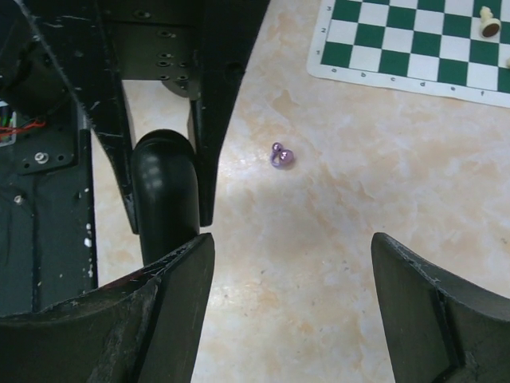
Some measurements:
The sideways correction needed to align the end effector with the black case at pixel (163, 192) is 4.9 centimeters left.
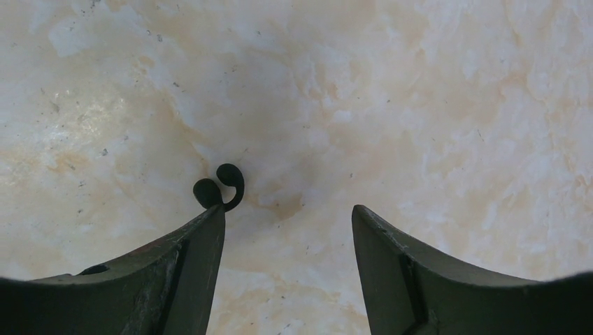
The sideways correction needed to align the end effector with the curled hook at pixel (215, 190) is 4.0 centimeters left.
